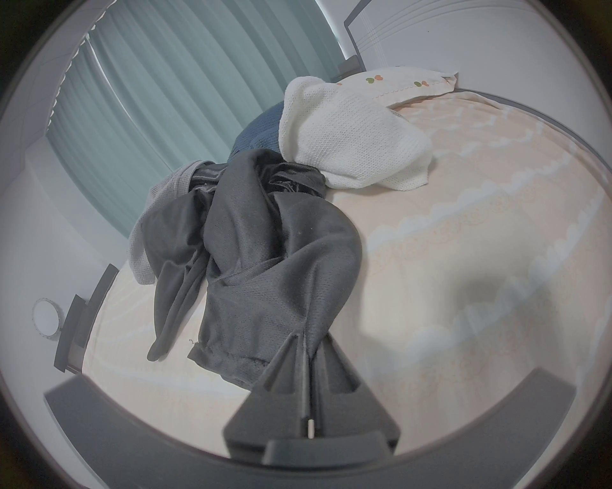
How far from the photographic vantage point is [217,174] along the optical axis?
0.723 feet

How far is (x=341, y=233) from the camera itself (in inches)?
4.54

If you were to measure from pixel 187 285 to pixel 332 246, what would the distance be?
0.17 m

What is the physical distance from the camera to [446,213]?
0.10 metres

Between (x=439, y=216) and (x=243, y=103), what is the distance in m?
1.43

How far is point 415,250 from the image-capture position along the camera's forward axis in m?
0.10

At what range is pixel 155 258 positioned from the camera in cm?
19.8

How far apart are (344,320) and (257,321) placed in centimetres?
5.5

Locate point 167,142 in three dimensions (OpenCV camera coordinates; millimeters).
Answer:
(-1202, -891, 1029)

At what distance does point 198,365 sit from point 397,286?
0.17m

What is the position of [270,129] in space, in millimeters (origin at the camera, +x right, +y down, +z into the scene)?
(-45, -148, 184)

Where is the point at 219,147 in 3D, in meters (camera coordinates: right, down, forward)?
(-0.712, -0.809, 1.156)

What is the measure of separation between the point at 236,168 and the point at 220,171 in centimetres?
9.5

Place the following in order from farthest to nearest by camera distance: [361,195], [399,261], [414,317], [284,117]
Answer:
[361,195] > [284,117] > [399,261] > [414,317]

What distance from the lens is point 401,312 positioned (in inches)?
3.16

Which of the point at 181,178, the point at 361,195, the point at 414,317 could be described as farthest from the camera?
the point at 181,178

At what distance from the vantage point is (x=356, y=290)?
10.2 cm

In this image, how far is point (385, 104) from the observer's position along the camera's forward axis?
30.2cm

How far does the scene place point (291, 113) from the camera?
4.92 inches

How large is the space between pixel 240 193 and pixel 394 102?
0.44 meters

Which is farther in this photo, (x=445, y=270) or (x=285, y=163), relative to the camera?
(x=285, y=163)

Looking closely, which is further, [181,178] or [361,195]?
[181,178]

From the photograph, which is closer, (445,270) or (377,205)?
(445,270)
